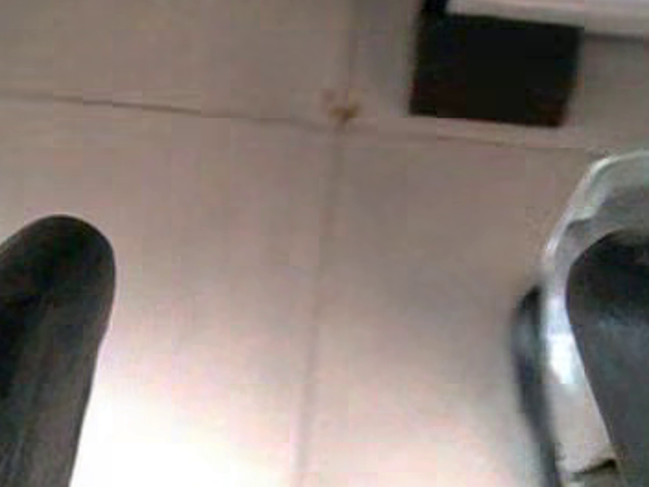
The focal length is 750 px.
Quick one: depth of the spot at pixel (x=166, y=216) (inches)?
23.4
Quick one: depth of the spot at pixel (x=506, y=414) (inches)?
22.1
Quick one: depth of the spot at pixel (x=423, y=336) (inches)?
22.9
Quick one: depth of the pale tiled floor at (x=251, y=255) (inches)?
23.6
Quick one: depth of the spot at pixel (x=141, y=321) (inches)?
23.3
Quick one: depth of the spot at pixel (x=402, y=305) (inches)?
23.1
